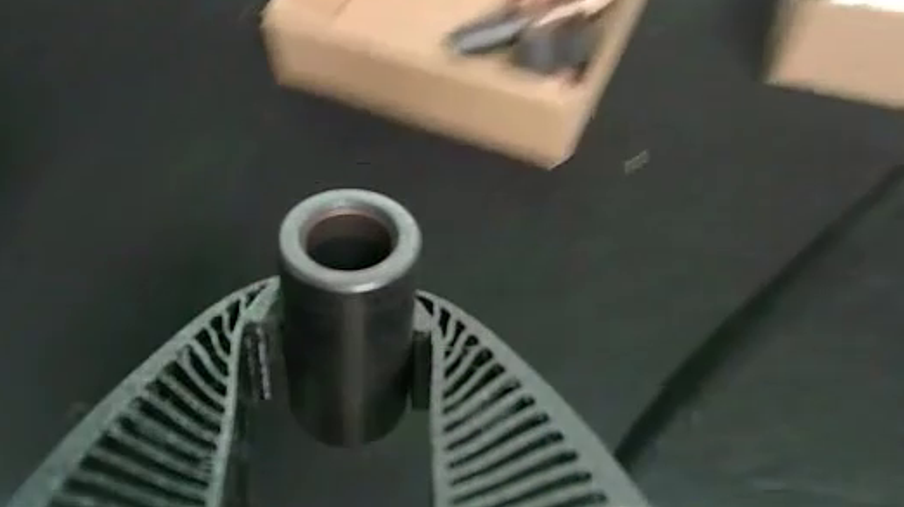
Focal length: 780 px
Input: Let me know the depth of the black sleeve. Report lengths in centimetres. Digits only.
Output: 10.3
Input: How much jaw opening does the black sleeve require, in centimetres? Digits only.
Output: 1.9
